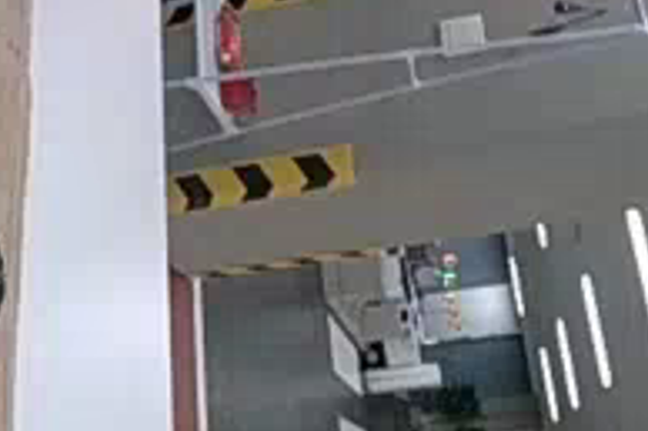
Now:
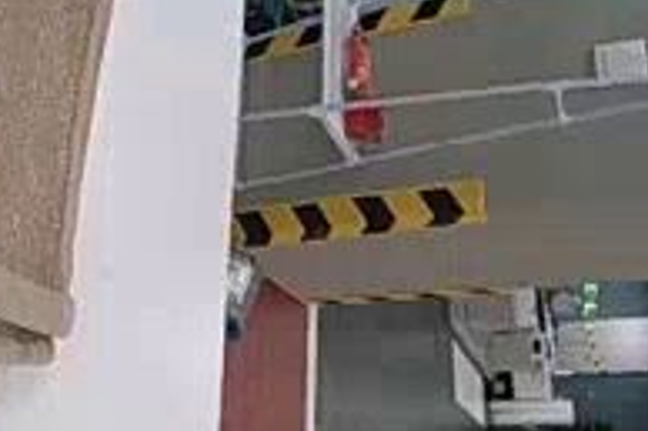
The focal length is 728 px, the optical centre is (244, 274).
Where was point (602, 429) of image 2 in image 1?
[467, 390]
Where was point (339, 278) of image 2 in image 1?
[221, 248]
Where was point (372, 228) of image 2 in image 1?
[251, 195]
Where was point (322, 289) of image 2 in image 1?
[205, 260]
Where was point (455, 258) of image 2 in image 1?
[329, 222]
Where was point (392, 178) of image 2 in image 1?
[268, 147]
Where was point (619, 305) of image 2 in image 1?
[475, 274]
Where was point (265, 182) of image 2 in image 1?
hidden
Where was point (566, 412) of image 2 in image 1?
[433, 376]
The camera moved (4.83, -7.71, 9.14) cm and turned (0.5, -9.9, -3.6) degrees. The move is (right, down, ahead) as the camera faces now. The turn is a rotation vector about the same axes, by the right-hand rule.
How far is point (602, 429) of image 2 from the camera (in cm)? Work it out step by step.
Match in image 1: (467, 390)
Lens distortion: small
Corrected for the turn = (467, 390) rotated by (-0.5, 9.9, 3.6) degrees = (605, 424)
Parallax in y = 424 - 429 = -5 px, too small to triangulate
Depth ≈ 1285.4 cm
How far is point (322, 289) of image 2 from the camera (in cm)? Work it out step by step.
Match in image 1: (205, 260)
Lens distortion: small
Corrected for the turn = (205, 260) rotated by (-0.5, 9.9, 3.6) degrees = (332, 268)
Parallax in y = 268 - 289 = -21 px
Pixels from centre = 268 - 274 = -6 px
Depth = (focal length · move down - pixels from centre · move ahead) / parallax = (728 · (-7.71) - (-6) · 9.14) / (-21) = (-5612.88 - (-54.84)) / (-21) = -5558.04 / (-21) = 264.7 cm
